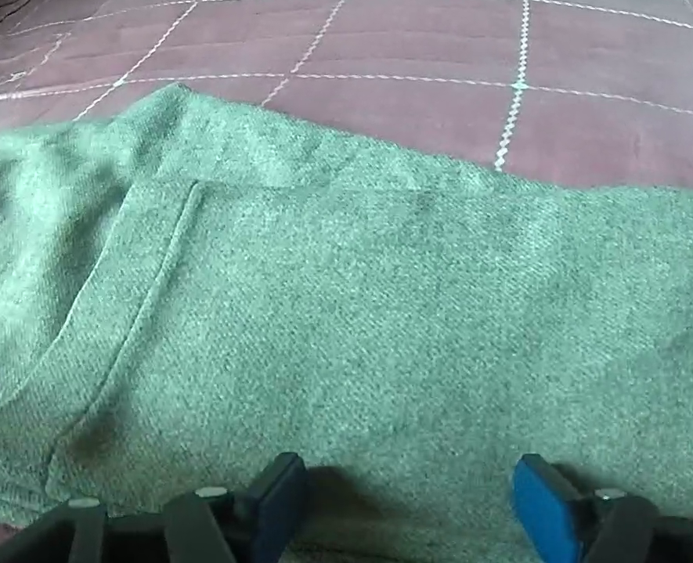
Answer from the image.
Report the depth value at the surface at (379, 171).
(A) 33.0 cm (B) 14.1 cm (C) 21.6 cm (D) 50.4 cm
(C) 21.6 cm
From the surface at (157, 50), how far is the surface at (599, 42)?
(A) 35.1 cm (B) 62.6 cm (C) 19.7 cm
(A) 35.1 cm
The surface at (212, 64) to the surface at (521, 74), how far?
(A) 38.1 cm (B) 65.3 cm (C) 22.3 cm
(C) 22.3 cm
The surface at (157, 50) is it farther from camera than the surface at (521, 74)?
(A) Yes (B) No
(A) Yes
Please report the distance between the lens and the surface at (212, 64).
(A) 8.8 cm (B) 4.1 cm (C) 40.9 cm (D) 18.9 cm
(C) 40.9 cm
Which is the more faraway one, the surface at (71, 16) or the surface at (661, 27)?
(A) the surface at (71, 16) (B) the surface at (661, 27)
(A) the surface at (71, 16)
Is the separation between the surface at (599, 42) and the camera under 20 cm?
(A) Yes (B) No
(B) No
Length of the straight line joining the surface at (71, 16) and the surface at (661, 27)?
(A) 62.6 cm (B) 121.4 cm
(A) 62.6 cm
